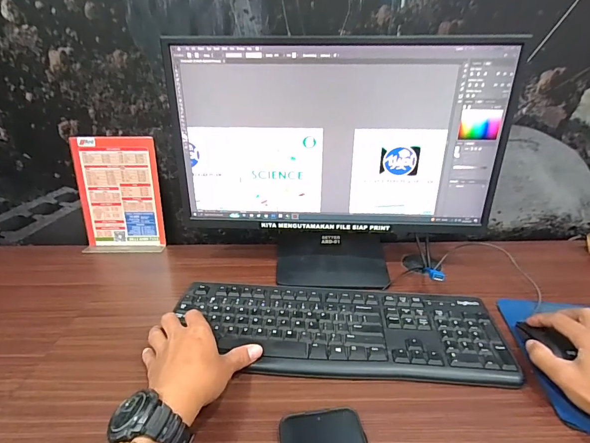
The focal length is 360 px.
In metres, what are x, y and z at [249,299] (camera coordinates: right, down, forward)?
(-0.066, 0.114, 0.519)

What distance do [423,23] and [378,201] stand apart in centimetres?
29.7

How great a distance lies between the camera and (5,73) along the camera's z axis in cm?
60.4

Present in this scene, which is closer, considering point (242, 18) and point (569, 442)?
point (569, 442)

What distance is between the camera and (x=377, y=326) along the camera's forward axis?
1.535 ft

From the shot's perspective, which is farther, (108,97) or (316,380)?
(108,97)

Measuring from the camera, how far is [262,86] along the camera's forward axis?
0.52 metres

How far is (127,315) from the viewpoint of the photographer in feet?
1.73

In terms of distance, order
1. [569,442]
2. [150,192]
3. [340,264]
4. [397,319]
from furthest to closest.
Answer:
1. [150,192]
2. [340,264]
3. [397,319]
4. [569,442]

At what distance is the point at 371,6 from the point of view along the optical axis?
56.4 cm

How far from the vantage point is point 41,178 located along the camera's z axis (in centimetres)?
68.2

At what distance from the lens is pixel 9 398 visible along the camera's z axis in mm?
393

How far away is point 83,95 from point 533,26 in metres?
0.76

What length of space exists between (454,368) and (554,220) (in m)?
0.50

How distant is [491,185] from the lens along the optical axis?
552 mm

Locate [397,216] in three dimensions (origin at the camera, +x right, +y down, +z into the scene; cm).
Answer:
(16.8, -0.8, 58.4)

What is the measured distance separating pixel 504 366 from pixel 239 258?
0.45 metres

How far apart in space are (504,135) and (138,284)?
62.8cm

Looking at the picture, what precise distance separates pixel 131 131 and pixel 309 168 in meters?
0.34

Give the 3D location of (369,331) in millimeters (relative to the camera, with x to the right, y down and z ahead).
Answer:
(96, 142, 460)

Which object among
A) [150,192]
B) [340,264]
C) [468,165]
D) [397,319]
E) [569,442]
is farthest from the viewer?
[150,192]

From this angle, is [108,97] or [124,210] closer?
[108,97]

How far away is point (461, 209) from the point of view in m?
0.57
